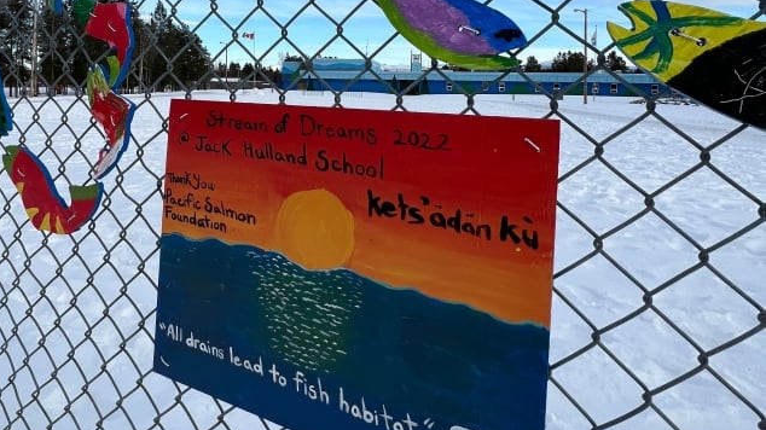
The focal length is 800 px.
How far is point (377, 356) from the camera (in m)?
1.100
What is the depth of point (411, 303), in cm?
105.9
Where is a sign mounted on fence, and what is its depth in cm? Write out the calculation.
Location: (369, 285)
Opposite edges: (169, 131), (543, 420)
Apparent span = √((543 − 169)² + (420 − 131)²) = 473 px
True span ≈ 64.7 cm
Depth = focal length × true span ÷ apparent span = 800 × 64.7 ÷ 473 = 109.4 cm
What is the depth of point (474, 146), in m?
0.995
